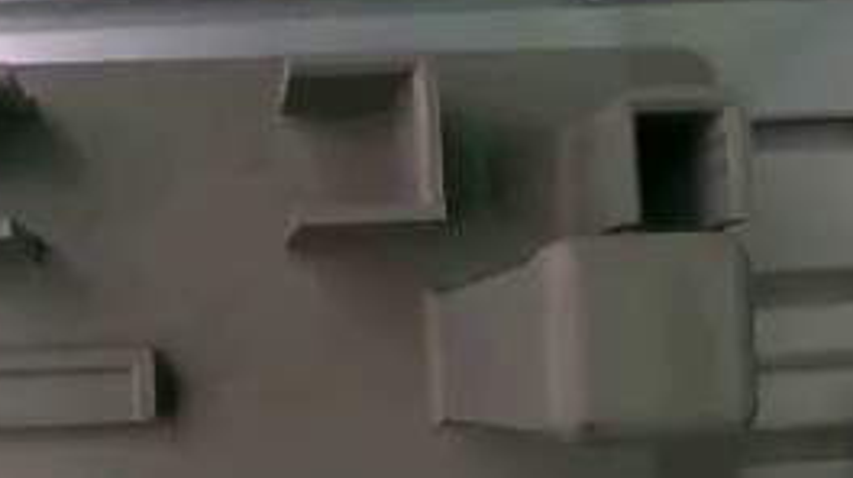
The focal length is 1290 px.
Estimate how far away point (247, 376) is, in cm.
31.1
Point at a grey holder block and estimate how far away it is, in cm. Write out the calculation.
Location: (615, 337)
Endpoints: (583, 240), (596, 437)
Size in the image = sqrt((596 - 583)**2 + (437 - 240)**2) = 197 px
Actual size ~ 2.7 cm
Depth = focal length * actual size / size in the image = 1290 * 2.7 / 197 = 17.7 cm
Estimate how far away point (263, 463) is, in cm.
31.0
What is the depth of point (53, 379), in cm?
30.0
